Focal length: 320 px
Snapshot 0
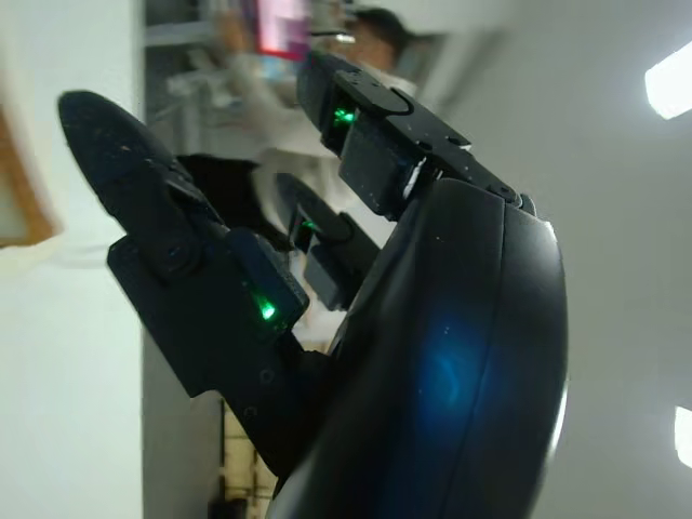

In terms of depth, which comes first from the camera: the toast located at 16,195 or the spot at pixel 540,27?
the toast located at 16,195
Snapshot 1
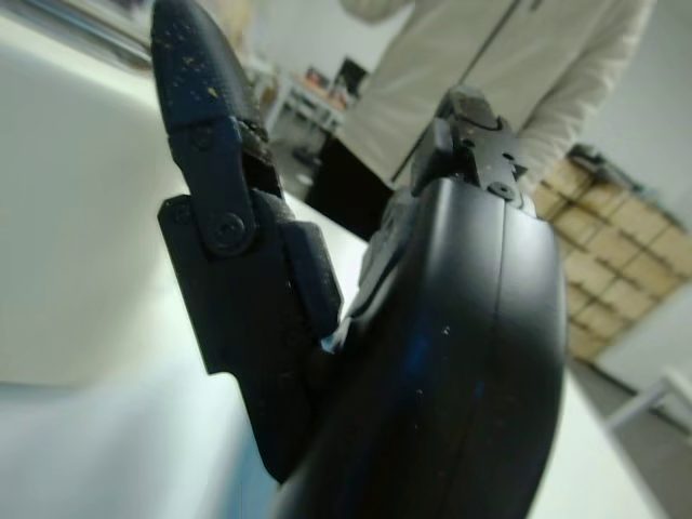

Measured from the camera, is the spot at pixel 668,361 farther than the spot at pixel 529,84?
yes
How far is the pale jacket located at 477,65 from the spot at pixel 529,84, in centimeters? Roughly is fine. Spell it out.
nine centimetres
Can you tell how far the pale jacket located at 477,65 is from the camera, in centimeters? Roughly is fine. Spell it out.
fifty-five centimetres
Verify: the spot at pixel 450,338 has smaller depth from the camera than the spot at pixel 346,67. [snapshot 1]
yes
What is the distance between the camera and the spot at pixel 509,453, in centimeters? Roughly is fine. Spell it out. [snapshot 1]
six centimetres
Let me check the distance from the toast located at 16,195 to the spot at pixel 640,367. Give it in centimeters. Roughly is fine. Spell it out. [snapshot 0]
two hundred fifty-two centimetres
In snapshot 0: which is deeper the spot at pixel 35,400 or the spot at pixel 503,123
the spot at pixel 503,123
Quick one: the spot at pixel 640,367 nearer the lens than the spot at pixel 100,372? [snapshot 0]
no
